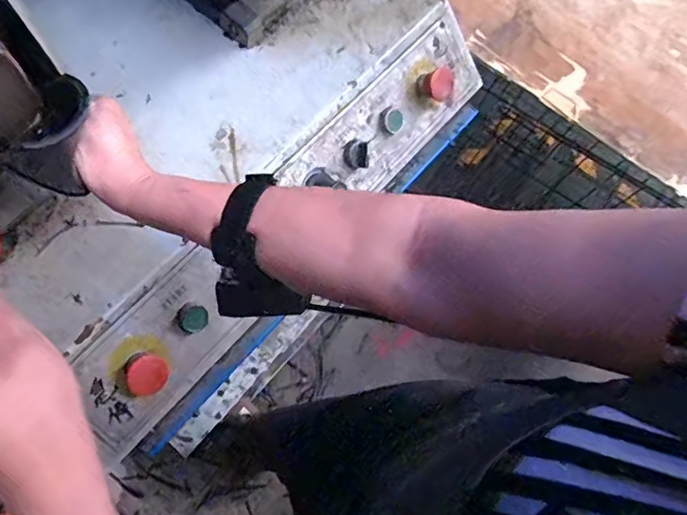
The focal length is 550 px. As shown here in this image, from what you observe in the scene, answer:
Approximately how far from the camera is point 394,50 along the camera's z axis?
65.3 centimetres

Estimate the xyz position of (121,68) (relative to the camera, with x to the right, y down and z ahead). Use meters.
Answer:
(-0.253, -0.214, 0.591)

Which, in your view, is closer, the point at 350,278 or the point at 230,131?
the point at 350,278

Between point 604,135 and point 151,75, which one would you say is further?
point 604,135

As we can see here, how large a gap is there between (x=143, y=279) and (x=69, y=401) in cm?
29.0

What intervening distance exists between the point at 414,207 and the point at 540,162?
0.810m

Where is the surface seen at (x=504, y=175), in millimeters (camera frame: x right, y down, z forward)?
(315, -166, 1161)

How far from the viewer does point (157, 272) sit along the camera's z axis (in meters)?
0.528

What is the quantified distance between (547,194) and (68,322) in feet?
3.041

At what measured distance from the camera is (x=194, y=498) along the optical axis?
1.258m

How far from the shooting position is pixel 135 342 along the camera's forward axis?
52.5cm

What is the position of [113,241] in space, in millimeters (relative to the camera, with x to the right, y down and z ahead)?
(-230, -16, 526)

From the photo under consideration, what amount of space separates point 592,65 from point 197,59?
67.9 cm

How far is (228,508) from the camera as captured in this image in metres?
1.262

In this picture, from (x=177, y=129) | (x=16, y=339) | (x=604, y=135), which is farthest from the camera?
(x=604, y=135)

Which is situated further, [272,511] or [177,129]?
[272,511]

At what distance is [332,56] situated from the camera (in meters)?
0.636

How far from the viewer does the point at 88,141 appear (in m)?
0.384

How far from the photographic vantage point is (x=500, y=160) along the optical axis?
1.134m

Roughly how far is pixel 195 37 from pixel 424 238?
42.5 cm

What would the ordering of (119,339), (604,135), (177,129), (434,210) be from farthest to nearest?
(604,135) > (177,129) > (119,339) > (434,210)

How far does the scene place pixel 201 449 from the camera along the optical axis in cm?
128.0

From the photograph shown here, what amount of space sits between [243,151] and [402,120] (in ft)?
0.671
